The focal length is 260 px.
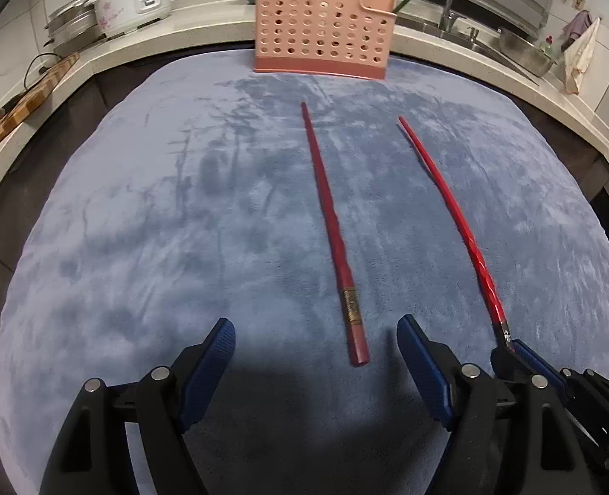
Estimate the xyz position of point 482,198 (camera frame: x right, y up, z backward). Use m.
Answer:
(0.146, 0.041, -0.178)

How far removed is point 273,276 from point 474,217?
5.98 inches

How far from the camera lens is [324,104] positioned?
0.793 feet

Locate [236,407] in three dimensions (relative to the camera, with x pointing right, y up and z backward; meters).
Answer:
(-0.033, -0.075, -0.105)

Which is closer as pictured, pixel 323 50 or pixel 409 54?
pixel 323 50

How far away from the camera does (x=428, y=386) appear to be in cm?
7.6

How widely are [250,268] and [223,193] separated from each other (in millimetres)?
62

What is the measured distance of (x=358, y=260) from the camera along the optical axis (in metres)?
0.15

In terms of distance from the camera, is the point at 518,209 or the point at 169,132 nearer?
the point at 518,209

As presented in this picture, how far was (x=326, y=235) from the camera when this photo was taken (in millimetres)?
157

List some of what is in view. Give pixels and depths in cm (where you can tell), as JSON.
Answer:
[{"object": "blue-grey fleece mat", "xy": [184, 226], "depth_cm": 15.7}, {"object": "pink perforated utensil holder", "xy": [322, 31], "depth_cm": 25.1}, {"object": "tap", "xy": [450, 0]}, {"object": "rice cooker", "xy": [133, 0]}, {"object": "steel bowl", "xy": [526, 48]}, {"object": "wooden board", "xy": [28, 99]}]

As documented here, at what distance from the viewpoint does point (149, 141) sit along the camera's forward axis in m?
0.21

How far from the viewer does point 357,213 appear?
0.17 metres

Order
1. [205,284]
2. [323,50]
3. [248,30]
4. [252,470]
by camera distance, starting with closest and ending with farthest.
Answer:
[252,470], [205,284], [323,50], [248,30]

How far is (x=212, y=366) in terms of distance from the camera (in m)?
0.09

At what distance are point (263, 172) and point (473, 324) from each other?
0.569 feet

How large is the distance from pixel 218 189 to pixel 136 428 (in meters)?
0.16

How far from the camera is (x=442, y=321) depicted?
130 millimetres
